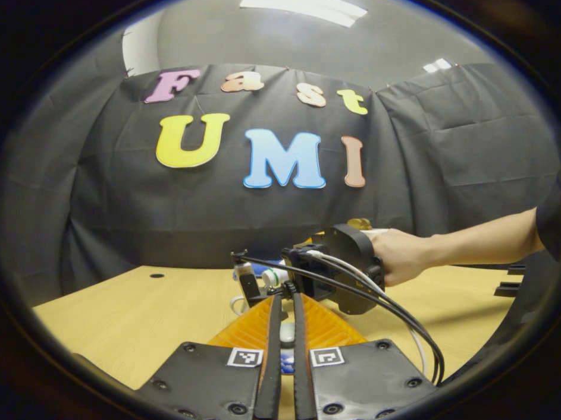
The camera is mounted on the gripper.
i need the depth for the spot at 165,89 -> About 76.4 cm.
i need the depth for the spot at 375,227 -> About 97.4 cm.
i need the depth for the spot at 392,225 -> About 94.0 cm.
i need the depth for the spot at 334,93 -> About 104.0 cm.
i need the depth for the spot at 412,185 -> About 91.5 cm.
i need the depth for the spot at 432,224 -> About 76.9 cm.
